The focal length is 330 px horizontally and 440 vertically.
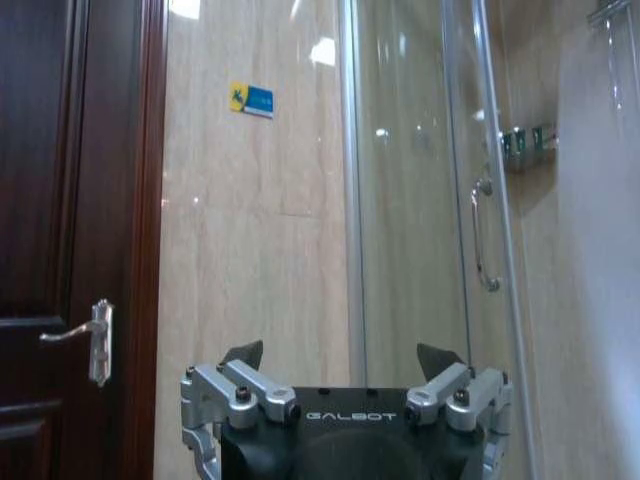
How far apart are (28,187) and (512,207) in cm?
159.7

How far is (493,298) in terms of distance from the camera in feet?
1.942

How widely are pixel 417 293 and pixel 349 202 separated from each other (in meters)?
0.317

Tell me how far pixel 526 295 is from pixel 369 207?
814 mm

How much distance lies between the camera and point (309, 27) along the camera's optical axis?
100.8 cm

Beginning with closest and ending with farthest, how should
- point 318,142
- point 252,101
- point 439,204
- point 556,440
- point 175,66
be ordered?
point 439,204 < point 175,66 < point 252,101 < point 318,142 < point 556,440

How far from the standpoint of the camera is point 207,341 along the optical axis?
2.533 feet

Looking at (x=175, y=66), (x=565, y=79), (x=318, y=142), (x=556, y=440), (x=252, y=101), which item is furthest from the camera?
(x=565, y=79)

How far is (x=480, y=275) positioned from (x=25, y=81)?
3.458 ft

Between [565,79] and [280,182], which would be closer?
[280,182]

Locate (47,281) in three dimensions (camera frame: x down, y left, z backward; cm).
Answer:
(6.1, 62.3, -73.2)

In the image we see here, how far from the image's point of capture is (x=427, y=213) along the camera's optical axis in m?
0.738

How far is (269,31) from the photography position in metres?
0.950

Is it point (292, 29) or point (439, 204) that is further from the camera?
point (292, 29)

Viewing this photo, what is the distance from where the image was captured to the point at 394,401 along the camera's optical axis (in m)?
0.135

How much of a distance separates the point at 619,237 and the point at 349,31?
103.6 centimetres

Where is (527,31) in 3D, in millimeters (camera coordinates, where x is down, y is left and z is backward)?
(-695, -884, -1398)

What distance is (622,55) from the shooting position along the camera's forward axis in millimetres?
1093

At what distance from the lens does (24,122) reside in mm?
752

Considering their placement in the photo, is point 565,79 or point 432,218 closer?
point 432,218

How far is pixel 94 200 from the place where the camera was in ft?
2.588

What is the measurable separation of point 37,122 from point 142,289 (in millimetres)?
399

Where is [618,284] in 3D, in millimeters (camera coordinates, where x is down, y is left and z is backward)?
(97, -982, -1075)
